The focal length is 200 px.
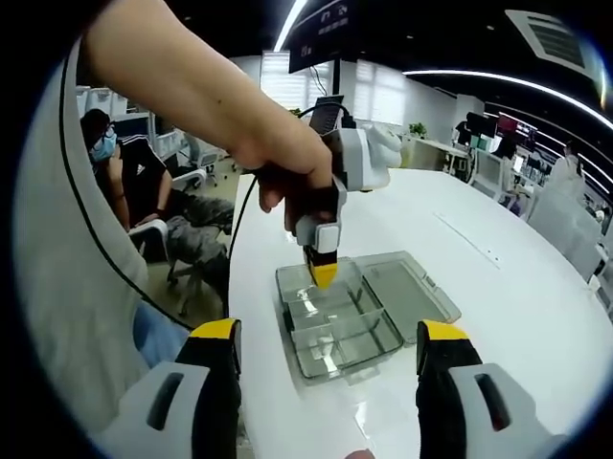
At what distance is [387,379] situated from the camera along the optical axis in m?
0.187

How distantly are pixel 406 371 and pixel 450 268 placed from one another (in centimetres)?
25.4

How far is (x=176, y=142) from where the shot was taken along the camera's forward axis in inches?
78.39

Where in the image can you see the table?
(516, 287)

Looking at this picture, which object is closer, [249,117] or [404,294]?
[249,117]

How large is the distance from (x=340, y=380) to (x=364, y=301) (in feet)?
0.389

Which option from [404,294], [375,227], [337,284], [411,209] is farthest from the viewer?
[411,209]

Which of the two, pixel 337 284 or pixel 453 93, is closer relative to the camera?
pixel 337 284

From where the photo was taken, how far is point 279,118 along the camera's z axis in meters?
0.139

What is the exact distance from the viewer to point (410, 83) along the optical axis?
367.7cm

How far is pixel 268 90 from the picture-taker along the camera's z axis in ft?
10.299

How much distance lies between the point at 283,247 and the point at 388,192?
0.453 m

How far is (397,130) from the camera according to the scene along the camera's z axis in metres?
4.331

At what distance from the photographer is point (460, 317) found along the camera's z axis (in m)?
0.254

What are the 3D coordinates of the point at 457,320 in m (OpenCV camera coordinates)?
(0.219, 0.144, 0.251)

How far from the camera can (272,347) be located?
22.1 centimetres

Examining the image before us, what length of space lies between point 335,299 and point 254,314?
123mm

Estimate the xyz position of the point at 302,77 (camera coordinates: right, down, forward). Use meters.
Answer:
(-0.411, -3.100, 3.157)
